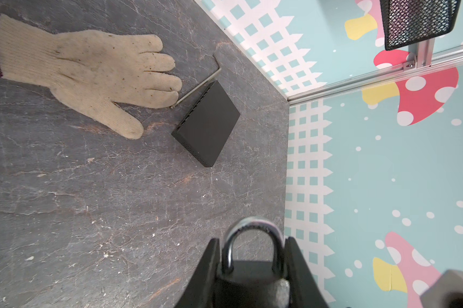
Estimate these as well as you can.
(1) Would you say the L-shaped hex key or the silver shackle is farther from the camera?
Solution: The L-shaped hex key
(2) To pick up the flat black box, how wide is it across? A rough figure will do.
Solution: 4 in
(3) Ranking the cream knit glove and the flat black box by distance from the camera, which comes out farther?
Solution: The flat black box
